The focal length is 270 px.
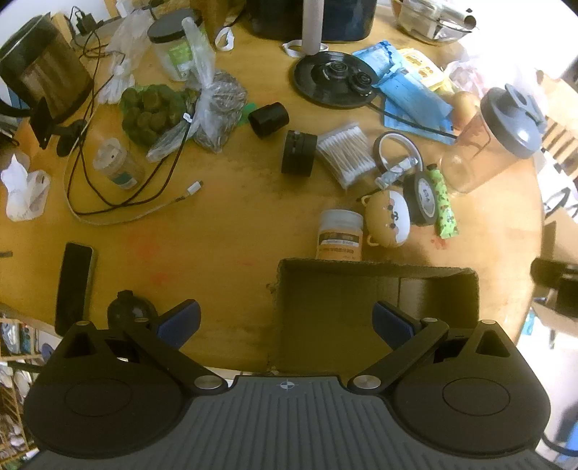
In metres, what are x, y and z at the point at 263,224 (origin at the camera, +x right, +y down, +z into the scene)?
(-0.030, -0.021, 0.348)

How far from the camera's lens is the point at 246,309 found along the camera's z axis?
1.065ft

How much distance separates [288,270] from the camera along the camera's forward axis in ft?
1.007

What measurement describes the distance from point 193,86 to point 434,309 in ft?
1.600

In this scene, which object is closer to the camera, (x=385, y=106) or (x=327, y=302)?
(x=327, y=302)

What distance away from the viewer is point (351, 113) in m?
0.388

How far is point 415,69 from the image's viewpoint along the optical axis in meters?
0.369

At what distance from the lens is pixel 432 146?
1.231 ft

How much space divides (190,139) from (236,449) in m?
0.418

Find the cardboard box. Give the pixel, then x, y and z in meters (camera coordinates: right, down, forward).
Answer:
[337, 319], at (0.062, 0.096, 0.316)

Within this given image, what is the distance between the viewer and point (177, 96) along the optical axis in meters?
0.363

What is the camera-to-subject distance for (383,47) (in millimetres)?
391

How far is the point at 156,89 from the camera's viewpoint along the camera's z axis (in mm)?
351

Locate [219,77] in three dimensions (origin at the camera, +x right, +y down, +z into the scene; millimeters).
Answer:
(-114, -276, 385)

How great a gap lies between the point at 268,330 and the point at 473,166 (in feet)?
1.120

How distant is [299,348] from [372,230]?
166 mm

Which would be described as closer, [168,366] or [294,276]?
[168,366]

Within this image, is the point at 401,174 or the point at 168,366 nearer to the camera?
the point at 168,366
